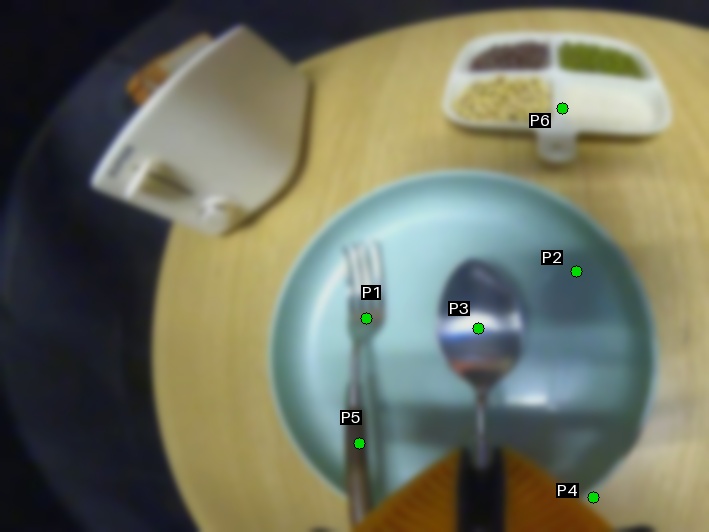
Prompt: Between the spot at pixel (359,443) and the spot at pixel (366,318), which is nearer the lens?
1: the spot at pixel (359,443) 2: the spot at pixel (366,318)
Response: 1

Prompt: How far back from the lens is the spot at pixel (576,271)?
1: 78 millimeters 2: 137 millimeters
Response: 2

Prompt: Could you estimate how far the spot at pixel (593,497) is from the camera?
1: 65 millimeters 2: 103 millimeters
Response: 2

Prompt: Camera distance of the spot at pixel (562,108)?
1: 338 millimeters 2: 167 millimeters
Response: 2

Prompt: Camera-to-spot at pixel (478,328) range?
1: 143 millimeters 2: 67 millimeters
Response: 1

